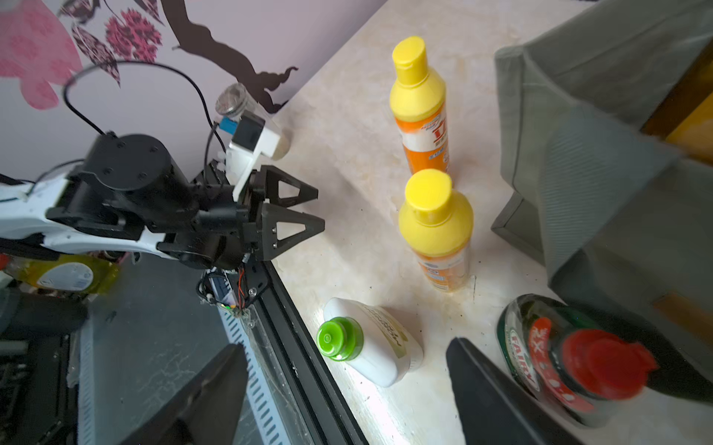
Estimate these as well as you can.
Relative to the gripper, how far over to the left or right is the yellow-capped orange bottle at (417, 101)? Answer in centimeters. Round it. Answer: 6 cm to the right, roughly.
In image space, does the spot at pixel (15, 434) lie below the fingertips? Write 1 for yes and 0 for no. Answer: 1.
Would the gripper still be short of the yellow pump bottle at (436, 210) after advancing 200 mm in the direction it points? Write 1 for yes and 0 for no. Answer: 0
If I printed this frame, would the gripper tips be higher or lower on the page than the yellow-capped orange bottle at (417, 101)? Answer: The gripper tips are lower in the frame.
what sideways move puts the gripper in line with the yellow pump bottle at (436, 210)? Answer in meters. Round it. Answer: My estimate is 0.05 m to the right.
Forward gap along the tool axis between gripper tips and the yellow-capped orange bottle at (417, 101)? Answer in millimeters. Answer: 189 mm.
